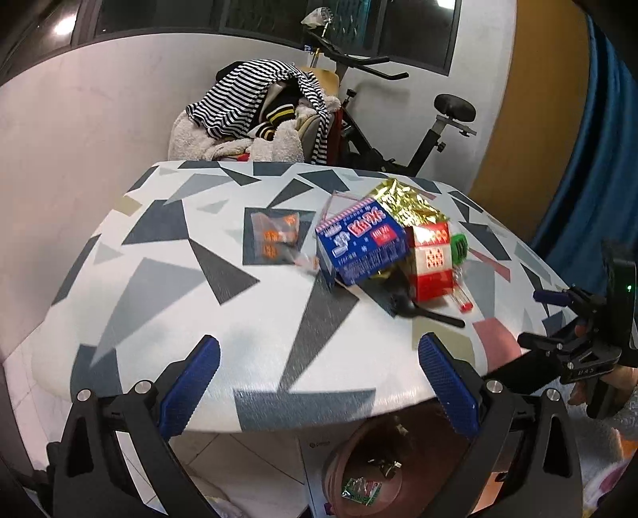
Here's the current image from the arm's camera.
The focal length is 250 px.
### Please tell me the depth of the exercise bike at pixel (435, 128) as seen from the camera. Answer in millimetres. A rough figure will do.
899 mm

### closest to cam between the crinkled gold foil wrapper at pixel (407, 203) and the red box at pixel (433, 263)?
the red box

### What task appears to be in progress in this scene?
It appears that packaging and other small items are being cleared from the table into a bin.

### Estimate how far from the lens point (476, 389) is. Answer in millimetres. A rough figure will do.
64 mm

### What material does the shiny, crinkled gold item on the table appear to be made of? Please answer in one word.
Foil

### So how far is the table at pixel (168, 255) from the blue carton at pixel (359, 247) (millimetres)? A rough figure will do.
236 mm

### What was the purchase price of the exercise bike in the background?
The price of the exercise bike cannot be determined from the photo.

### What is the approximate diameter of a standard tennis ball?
A standard tennis ball is approximately 6.7 centimetres in diameter.

